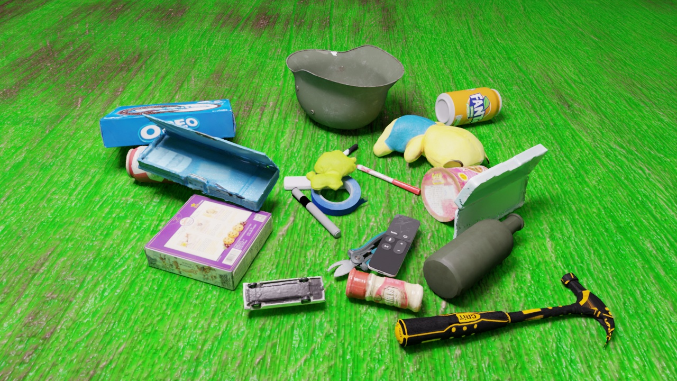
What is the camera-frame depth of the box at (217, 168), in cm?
80.2
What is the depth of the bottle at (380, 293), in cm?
69.7
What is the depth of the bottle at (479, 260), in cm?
75.7
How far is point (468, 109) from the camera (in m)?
1.100
